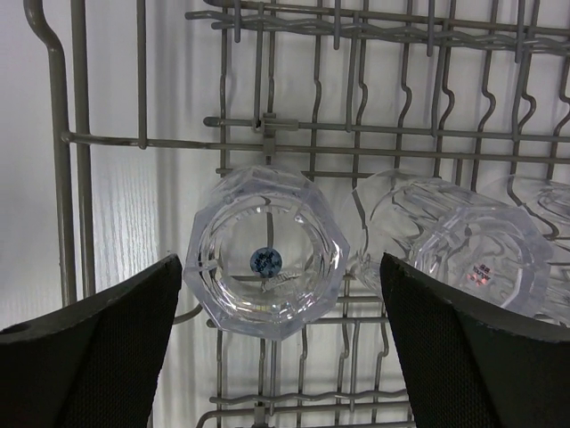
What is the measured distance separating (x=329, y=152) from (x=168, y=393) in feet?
0.663

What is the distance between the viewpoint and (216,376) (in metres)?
0.245

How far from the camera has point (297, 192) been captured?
13.5 cm

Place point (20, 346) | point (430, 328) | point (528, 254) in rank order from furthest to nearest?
point (528, 254), point (430, 328), point (20, 346)

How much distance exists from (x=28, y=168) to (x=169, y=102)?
97 millimetres

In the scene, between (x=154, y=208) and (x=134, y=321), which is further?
(x=154, y=208)

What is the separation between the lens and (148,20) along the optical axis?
20.8 cm

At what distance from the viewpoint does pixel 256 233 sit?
23.2 cm

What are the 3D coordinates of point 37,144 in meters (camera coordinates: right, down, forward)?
(-0.152, -0.043, 0.213)

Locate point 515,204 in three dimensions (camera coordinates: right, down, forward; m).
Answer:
(0.164, -0.007, 0.244)

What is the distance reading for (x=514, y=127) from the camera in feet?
0.776

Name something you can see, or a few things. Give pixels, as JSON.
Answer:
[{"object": "clear faceted cup", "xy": [265, 261]}]

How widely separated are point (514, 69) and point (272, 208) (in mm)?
213

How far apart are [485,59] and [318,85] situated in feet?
0.380

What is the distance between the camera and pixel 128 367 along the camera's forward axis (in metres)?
0.100

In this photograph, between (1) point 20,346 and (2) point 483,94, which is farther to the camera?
(2) point 483,94

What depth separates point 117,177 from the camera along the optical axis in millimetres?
221

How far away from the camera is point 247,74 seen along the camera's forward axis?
217mm
